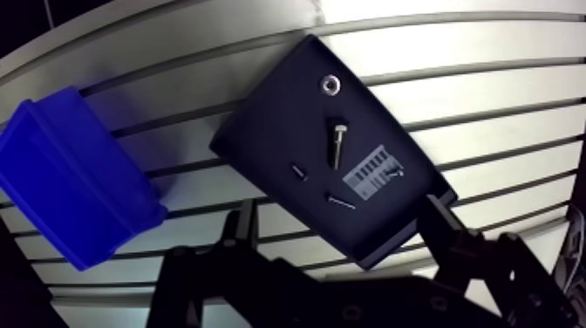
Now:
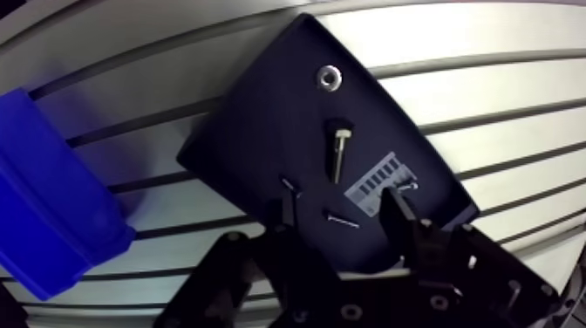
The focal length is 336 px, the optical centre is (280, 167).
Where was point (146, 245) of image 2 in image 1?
[174, 224]
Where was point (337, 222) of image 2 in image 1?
[336, 203]
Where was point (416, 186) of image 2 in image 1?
[402, 174]
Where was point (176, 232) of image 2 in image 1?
[202, 212]
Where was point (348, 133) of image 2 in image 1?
[345, 128]
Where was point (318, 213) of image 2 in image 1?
[321, 194]
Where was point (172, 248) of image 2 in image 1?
[197, 226]
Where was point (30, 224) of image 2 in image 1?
[71, 205]
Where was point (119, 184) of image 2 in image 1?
[155, 170]
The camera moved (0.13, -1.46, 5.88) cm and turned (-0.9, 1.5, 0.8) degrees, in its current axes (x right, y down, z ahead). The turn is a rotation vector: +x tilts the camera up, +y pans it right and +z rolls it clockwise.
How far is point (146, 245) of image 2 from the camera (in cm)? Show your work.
Same point in image 1: (174, 224)
Lens distortion: too large to triangulate
Depth ≈ 28.9 cm
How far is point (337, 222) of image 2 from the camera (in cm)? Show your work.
Same point in image 1: (336, 203)
Lens distortion: small
Without the rotation = (336, 203) rotated by (0.9, -1.5, -0.8) degrees = (327, 197)
Disparity in y = 197 − 222 = -25 px
Pixels from centre = 197 − 167 = 30 px
Depth = (focal length × move down − pixels from centre × move ahead) / disparity = (336 × (-1.46) − 30 × 5.88) / (-25) = (-490.56 − 176.4) / (-25) = -666.96 / (-25) = 26.7 cm
